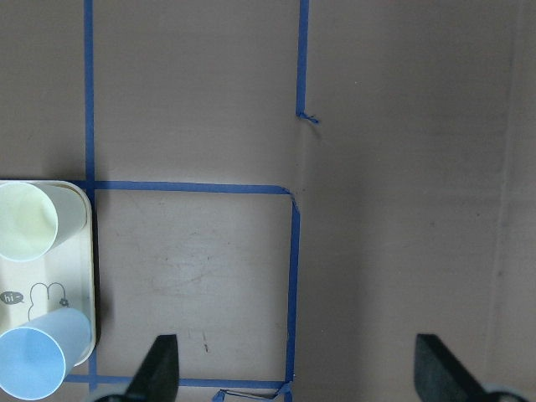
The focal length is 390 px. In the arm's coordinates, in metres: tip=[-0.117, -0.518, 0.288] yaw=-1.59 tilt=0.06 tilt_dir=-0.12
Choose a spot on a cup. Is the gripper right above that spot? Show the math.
Cup: pixel (42, 349)
Where the gripper would land: (281, 238)
Gap right in the picture ≈ -0.280 m
Gap up in the picture ≈ -0.121 m
Picture right, in the arm's axes = (cos(yaw), sin(yaw)) = (cos(-1.59), sin(-1.59)) = (-0.019, -1.000)
Picture up, in the arm's axes = (-sin(yaw), cos(yaw)) = (1.000, -0.019)
Move = gap right × picture right + gap up × picture up = -0.280 × (-0.019, -1.000) + (-0.121) × (1.000, -0.019) = (-0.116, 0.282) m
Target = tip + move = (-0.117, -0.518) + (-0.116, 0.282) = (-0.233, -0.236) m
Distance to move = √((-0.116)² + 0.282²) = 0.305 m
Lined up (within 0.02 m)? 0.305 ≥ 0.02, so no
